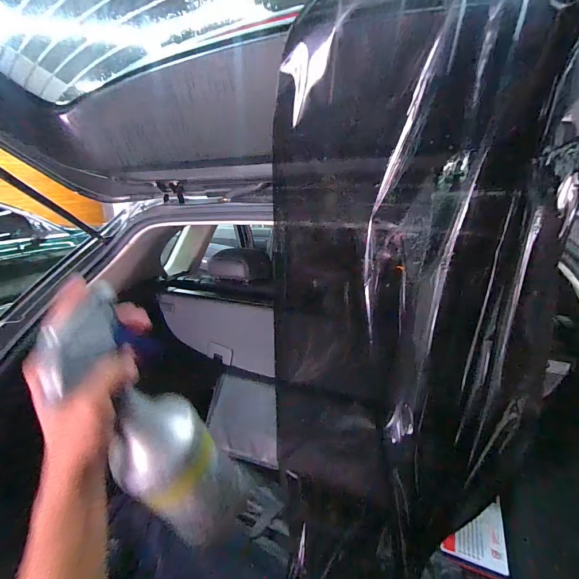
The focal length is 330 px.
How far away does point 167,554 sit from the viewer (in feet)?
1.115

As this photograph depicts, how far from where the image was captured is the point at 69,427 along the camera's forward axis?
0.249 meters

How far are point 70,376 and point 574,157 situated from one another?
1.078 ft

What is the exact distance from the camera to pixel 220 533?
0.370 metres

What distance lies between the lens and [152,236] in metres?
0.993

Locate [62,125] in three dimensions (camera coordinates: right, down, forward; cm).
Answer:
(-49.4, -35.7, 72.5)

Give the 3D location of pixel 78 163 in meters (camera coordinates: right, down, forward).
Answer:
(-0.518, -0.311, 0.819)

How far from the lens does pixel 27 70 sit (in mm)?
622

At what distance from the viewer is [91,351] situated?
0.269 metres

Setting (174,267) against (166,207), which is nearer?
(166,207)

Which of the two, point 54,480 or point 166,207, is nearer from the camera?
point 54,480

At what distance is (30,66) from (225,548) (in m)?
0.850

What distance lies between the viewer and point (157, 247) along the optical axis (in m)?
1.059

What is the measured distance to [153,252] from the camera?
1.046 meters

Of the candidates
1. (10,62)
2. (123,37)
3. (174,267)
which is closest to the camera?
(10,62)

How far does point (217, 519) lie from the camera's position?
370 millimetres

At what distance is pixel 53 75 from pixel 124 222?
38.9 centimetres

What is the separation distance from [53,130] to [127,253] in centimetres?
31.8

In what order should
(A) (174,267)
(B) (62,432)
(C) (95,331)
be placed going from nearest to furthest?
(B) (62,432) → (C) (95,331) → (A) (174,267)

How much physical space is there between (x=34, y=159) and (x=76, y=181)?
0.097 metres

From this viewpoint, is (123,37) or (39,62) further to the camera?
(123,37)

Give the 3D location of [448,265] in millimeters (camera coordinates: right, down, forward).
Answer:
(86, -13, 180)

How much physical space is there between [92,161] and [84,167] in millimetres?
36
